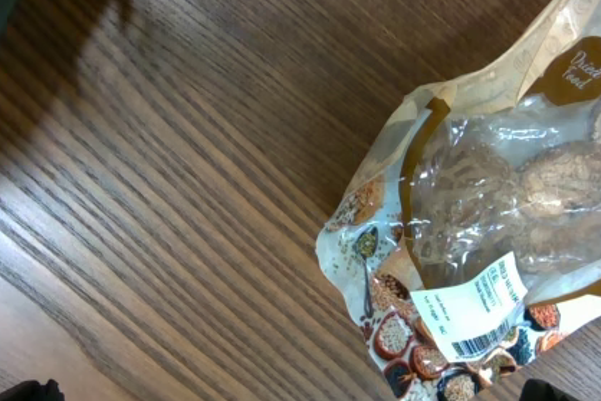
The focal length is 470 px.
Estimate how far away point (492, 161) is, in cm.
14.8
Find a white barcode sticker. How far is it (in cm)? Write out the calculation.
Location: (466, 309)
Endpoints: (430, 331), (526, 292)
Size in the image = √((526 − 430)² + (331 − 292)²) = 104 px
Actual size ≈ 3.8 cm
Depth = focal length × actual size ÷ size in the image = 470 × 3.8 ÷ 104 = 17.2 cm
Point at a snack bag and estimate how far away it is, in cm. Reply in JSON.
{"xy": [547, 183], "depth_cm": 15.1}
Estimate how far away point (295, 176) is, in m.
0.183
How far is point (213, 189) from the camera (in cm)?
18.5
